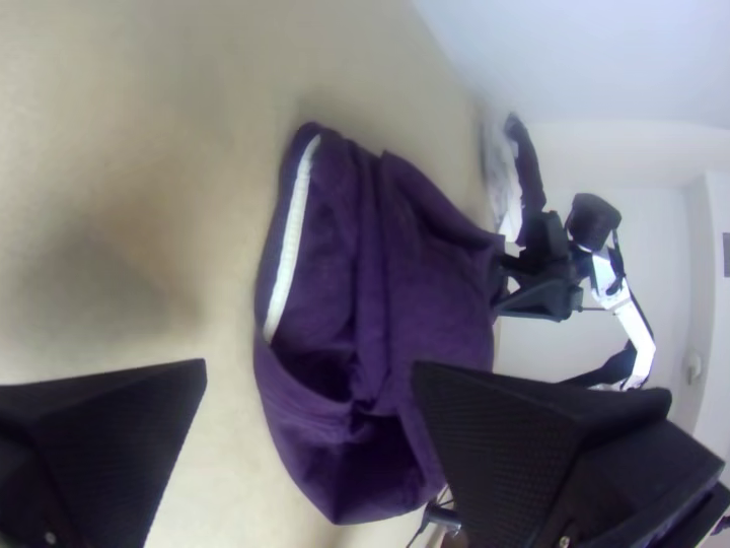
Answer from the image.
How far does the camera sit from the spot at <315, 45>?
Options: 19.0 cm | 40.2 cm | 27.7 cm | 13.1 cm
19.0 cm
The spot at <565, 344> — depth?
Options: 62.0 cm | 134.2 cm | 290.4 cm | 28.6 cm
134.2 cm
Going by depth from the camera, is the spot at <225, 391> the nearer one relative to the spot at <295, 313>?
Options: Yes | No
Yes
depth of the spot at <430, 159>
Options: 9.6 cm | 37.6 cm | 74.2 cm | 19.0 cm
37.6 cm
Camera distance of the spot at <46, 281>?
Options: 3.2 cm | 7.0 cm
7.0 cm
I need to know if the spot at <190, 27> is closer than 20 cm to the camera.
Options: Yes | No
Yes
Could you tell me how far apart the spot at <315, 45> and the spot at <295, 313> really are?
Options: 16.9 cm | 27.7 cm
16.9 cm
How far off is the spot at <190, 27> from the spot at <225, 391>?
Options: 16.1 cm | 2.9 cm | 9.1 cm | 5.2 cm
16.1 cm
